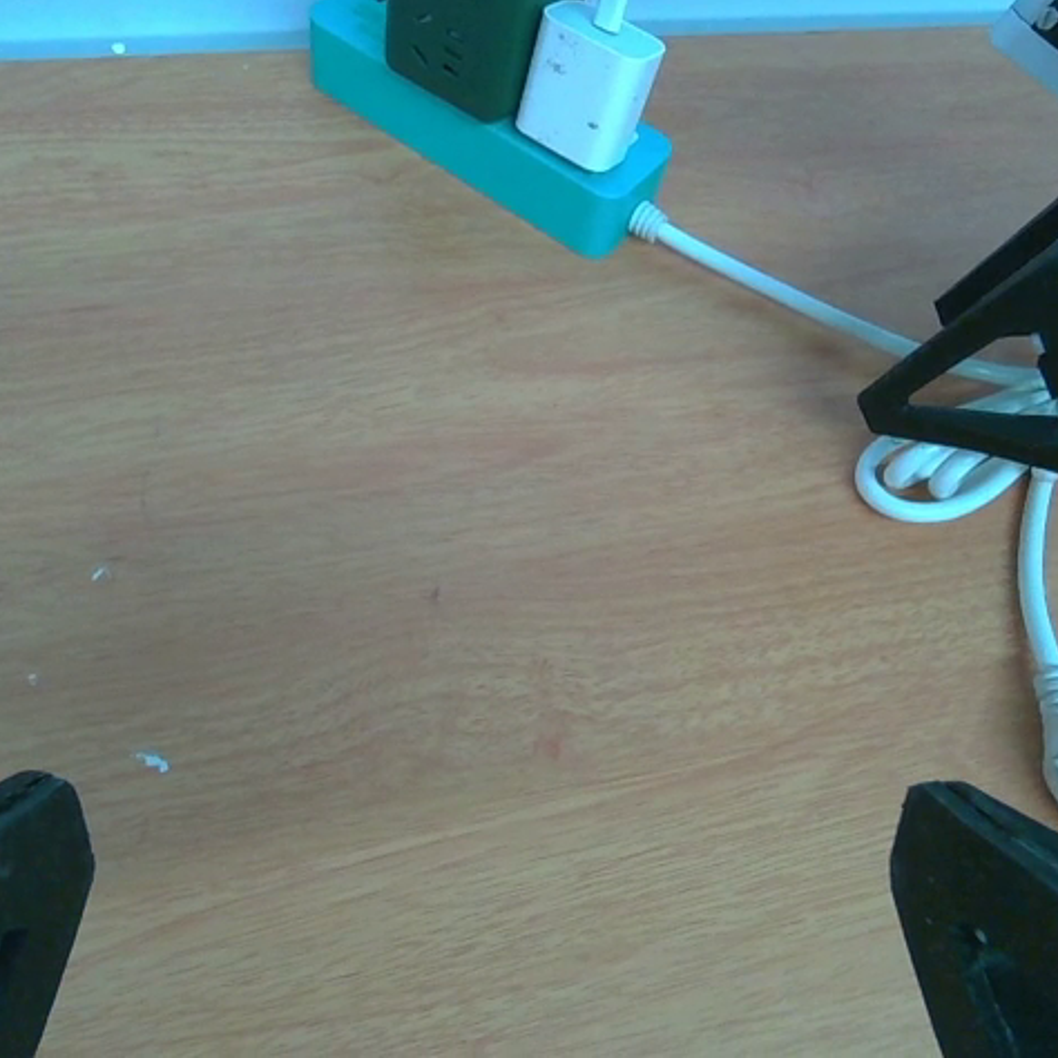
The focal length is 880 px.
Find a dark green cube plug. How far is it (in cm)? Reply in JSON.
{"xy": [460, 41], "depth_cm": 30.8}
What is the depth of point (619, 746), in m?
0.254
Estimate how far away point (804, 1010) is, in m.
0.226
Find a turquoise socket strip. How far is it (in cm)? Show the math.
Position in the image: (579, 208)
Opposite edges: (311, 33), (638, 202)
Apparent size = √((638 - 311)² + (202 - 33)²) = 368 px
True size ≈ 15.3 cm
Distance from the camera = focal length · true size / apparent size = 880 · 15.3 / 368 = 36.6 cm
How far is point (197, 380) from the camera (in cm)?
29.8
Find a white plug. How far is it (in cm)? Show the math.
Position in the image: (590, 74)
Opposite edges: (531, 64), (645, 104)
Apparent size = √((645 - 531)² + (104 - 64)²) = 121 px
True size ≈ 4.3 cm
Distance from the camera = focal length · true size / apparent size = 880 · 4.3 / 121 = 31.3 cm
